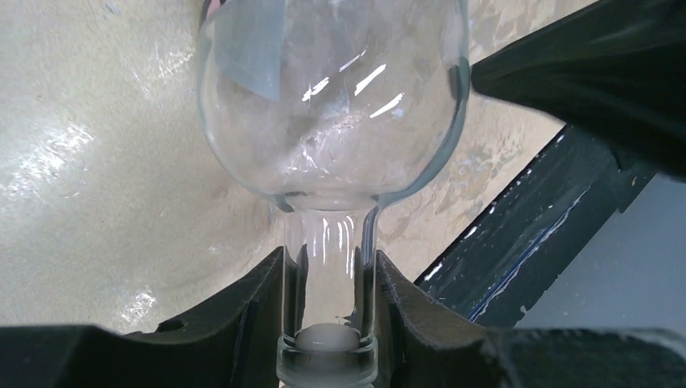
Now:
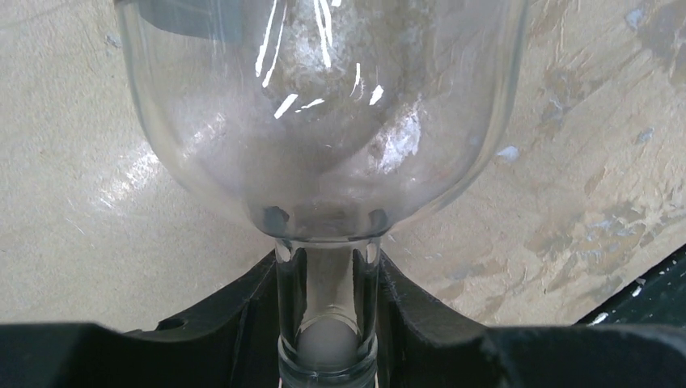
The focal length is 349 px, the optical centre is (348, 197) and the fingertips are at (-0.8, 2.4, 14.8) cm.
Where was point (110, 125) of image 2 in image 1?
[104, 76]
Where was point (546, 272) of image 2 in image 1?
[435, 198]
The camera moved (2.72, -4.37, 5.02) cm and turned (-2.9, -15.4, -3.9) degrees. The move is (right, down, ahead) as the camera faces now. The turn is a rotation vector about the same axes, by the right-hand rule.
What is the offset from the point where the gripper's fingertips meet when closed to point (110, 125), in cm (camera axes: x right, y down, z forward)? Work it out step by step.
In image 1: (104, 76)
Lens distortion: small
Corrected for the turn = (104, 76) rotated by (2.9, 15.4, 3.9) degrees = (229, 61)
Shift in x = 229 - 110 = 119 px
Pixels from centre = 229 - 348 = -119 px
Depth = (focal length · move right - pixels from centre · move ahead) / shift = (349 · 2.72 - (-119) · 5.02) / 119 = (949.28 - (-597.38)) / 119 = 1546.66 / 119 = 13.0 cm
Right of the camera = (x - centre x) · depth / focal length = (110 - 348) · 13.0 / 349 = -8.9 cm
Down from the camera = (y - centre y) · depth / focal length = (125 - 197) · 13.0 / 349 = -2.7 cm
From the fingertips = (right, down, depth) - fingertips = (-8.9, -2.7, 13.0) - (-0.8, 2.4, 14.8) = (-8.1, -5.1, -1.8) cm
Between the fingers? no
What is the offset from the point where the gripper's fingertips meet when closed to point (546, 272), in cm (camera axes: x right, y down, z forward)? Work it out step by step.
In image 1: (435, 198)
Lens distortion: small
Corrected for the turn = (435, 198) rotated by (2.9, 15.4, 3.9) degrees = (545, 189)
Shift in y = 189 - 272 = -83 px
Pixels from centre = 189 - 197 = -8 px
Depth = (focal length · move down - pixels from centre · move ahead) / shift = (349 · (-4.37) - (-8) · 5.02) / (-83) = (-1525.13 - (-40.16)) / (-83) = -1484.97 / (-83) = 17.9 cm
Right of the camera = (x - centre x) · depth / focal length = (546 - 348) · 17.9 / 349 = 10.2 cm
Down from the camera = (y - centre y) · depth / focal length = (272 - 197) · 17.9 / 349 = 3.8 cm
From the fingertips = (right, down, depth) - fingertips = (10.2, 3.8, 17.9) - (-0.8, 2.4, 14.8) = (11.0, 1.4, 3.1) cm
Between the fingers? no
